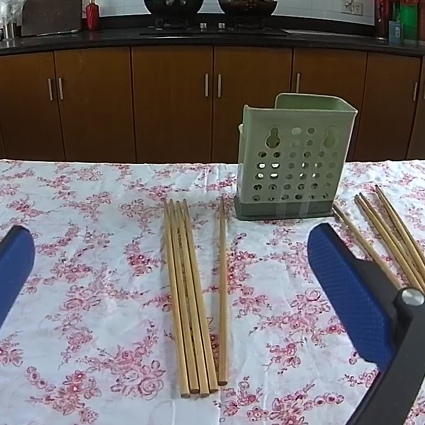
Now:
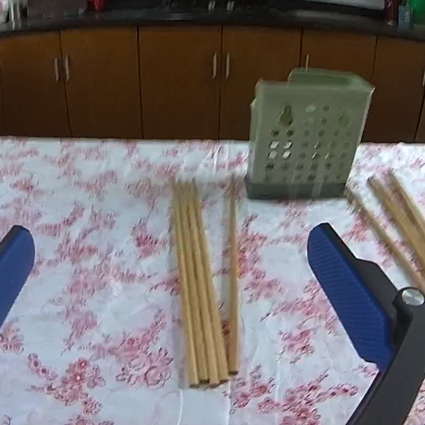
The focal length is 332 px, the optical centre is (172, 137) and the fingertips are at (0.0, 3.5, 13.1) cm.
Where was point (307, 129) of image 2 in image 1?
[293, 151]
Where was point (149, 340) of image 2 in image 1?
[142, 353]
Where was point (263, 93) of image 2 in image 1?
[250, 116]
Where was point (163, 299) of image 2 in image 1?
[155, 315]
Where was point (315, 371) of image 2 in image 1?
[302, 381]
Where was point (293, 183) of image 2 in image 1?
[281, 202]
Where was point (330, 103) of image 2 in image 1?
[316, 125]
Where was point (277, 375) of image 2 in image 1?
[265, 385]
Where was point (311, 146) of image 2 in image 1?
[297, 167]
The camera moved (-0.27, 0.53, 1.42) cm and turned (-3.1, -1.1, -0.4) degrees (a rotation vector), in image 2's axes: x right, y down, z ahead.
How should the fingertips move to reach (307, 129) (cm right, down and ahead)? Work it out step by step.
Same point in image 1: (293, 151)
Lens distortion: small
Without the rotation = (293, 151) rotated by (3.1, 1.1, 0.4) degrees = (300, 134)
Disparity in x = 300 - 307 = -7 px, too small to triangulate
Depth ≈ 33.0 cm
Right of the camera ≈ 14.3 cm
Down from the camera ≈ -0.8 cm
Offset = (right, down, depth) - fingertips = (14.3, -0.8, 33.0) - (0.0, 3.5, 13.1) = (14.3, -4.3, 19.9) cm
Between the fingers? no
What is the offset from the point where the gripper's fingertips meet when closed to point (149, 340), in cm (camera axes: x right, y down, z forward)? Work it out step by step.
Same point in image 1: (142, 353)
Lens distortion: too large to triangulate
Depth ≈ 20.8 cm
Right of the camera ≈ -1.7 cm
Down from the camera ≈ 14.7 cm
Offset = (right, down, depth) - fingertips = (-1.7, 14.7, 20.8) - (0.0, 3.5, 13.1) = (-1.7, 11.2, 7.7) cm
Between the fingers? no
